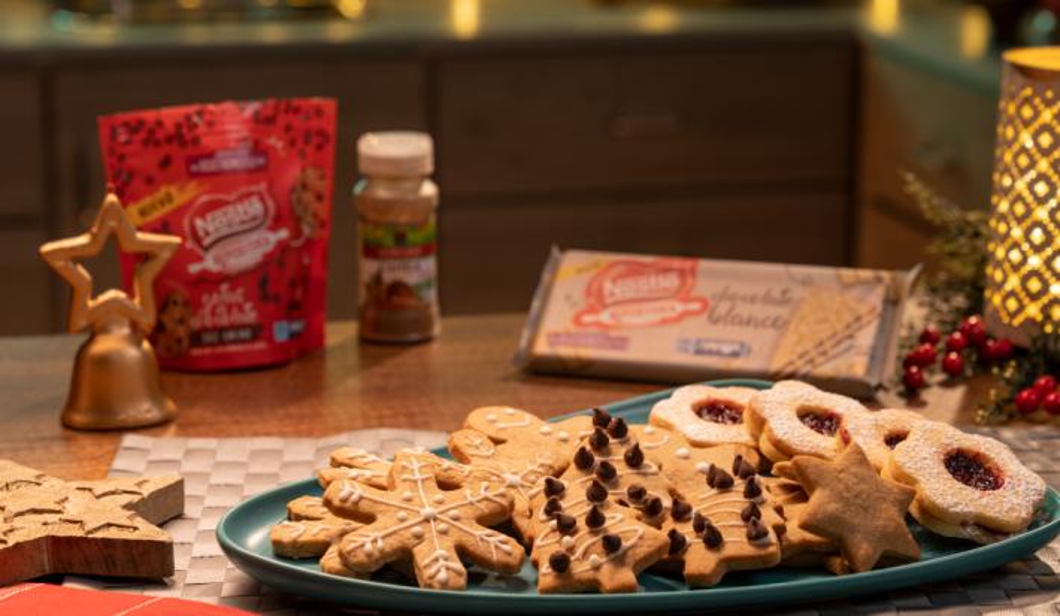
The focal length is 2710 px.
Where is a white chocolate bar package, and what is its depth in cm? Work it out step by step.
Location: (714, 321)
Edges: (532, 315), (899, 327)
Apparent span = √((899 − 532)² + (327 − 315)²) = 367 px
True span ≈ 19.6 cm
Distance from the camera = focal length × true span / apparent span = 2710 × 19.6 / 367 = 144.7 cm
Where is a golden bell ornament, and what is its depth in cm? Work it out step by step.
Location: (112, 328)
Edges: (109, 194), (118, 427)
Apparent span = √((118 − 109)² + (427 − 194)²) = 233 px
True span ≈ 11.6 cm
Distance from the camera = focal length × true span / apparent span = 2710 × 11.6 / 233 = 134.9 cm
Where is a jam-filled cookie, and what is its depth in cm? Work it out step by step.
Location: (965, 484)
Edges: (893, 451), (1033, 515)
Apparent span = √((1033 − 893)² + (515 − 451)²) = 154 px
True span ≈ 6.7 cm
Distance from the camera = focal length × true span / apparent span = 2710 × 6.7 / 154 = 117.9 cm
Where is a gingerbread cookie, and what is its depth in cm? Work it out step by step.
Location: (424, 524)
Edges: (327, 506), (521, 546)
Apparent span = √((521 − 327)² + (546 − 506)²) = 198 px
True span ≈ 8.2 cm
Distance from the camera = focal length × true span / apparent span = 2710 × 8.2 / 198 = 112.2 cm
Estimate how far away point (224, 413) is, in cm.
139.2
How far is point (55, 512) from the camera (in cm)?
117.9
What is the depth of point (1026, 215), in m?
1.417
